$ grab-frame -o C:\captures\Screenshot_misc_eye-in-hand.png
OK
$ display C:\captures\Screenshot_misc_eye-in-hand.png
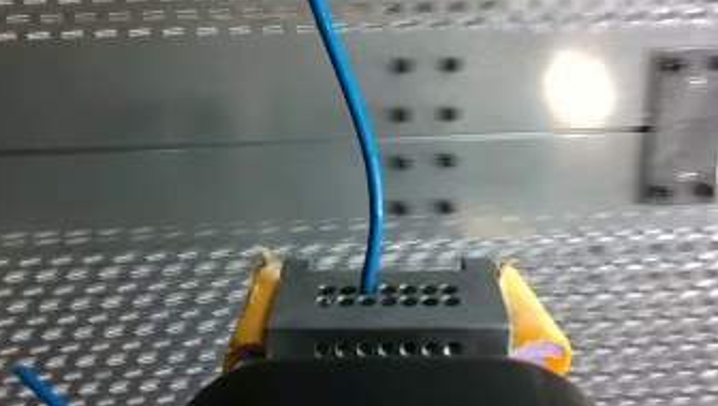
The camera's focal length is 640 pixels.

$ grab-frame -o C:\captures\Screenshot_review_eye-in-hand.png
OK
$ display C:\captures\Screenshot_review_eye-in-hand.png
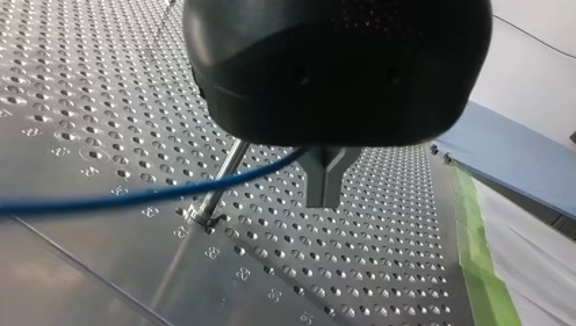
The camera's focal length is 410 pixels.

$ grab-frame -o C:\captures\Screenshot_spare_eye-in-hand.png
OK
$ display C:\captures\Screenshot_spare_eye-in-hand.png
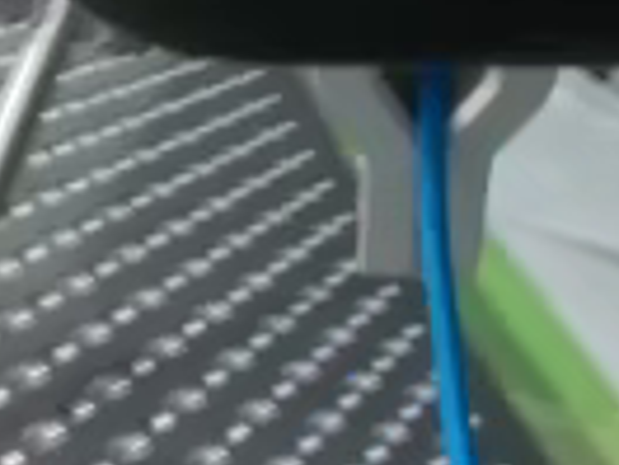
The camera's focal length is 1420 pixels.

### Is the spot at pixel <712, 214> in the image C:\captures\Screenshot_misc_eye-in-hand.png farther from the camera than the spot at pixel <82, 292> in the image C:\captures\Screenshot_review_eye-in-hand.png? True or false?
True.

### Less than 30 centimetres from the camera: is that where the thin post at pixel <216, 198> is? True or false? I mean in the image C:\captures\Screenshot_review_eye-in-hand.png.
True.

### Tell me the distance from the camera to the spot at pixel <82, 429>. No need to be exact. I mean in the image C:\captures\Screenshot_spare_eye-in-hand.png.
31 centimetres.

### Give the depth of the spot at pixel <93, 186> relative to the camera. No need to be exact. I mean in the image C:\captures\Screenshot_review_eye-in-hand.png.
22 centimetres.

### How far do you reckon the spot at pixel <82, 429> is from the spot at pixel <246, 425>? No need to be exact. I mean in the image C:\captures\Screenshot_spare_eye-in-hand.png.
5 centimetres.

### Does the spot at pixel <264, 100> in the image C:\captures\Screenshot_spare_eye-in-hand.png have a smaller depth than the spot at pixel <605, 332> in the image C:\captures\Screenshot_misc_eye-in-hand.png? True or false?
False.

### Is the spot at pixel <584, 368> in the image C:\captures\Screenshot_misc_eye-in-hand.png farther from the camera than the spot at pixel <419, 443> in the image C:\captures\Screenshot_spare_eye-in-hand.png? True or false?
True.

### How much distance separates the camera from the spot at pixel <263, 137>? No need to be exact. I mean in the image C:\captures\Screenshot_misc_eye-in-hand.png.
41 centimetres.

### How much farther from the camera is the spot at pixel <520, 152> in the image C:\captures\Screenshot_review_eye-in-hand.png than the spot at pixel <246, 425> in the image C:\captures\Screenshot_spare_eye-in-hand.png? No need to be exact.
71 centimetres.

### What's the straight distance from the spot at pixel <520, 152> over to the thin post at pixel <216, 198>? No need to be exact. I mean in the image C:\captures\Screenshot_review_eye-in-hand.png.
103 centimetres.

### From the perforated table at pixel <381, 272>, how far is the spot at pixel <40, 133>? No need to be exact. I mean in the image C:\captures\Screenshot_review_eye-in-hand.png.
23 centimetres.

